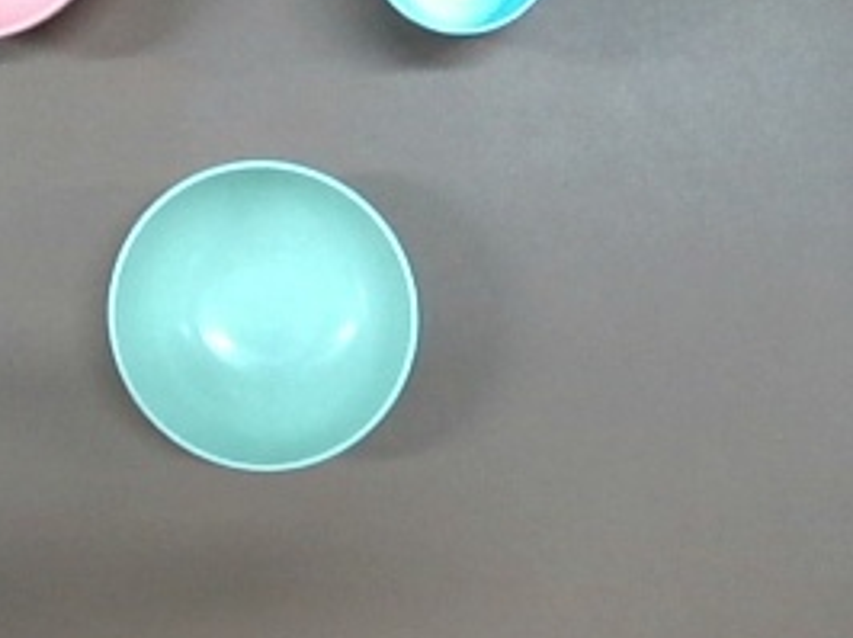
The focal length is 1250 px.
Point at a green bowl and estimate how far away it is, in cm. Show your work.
Position in the image: (264, 299)
Edges: (110, 315), (418, 315)
Apparent span = 418 - 110 = 308 px
Physical span ~ 14.1 cm
Distance = focal length * physical span / apparent span = 1250 * 14.1 / 308 = 57.2 cm
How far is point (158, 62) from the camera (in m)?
0.57
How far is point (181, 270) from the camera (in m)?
0.57
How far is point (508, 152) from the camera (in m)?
0.58
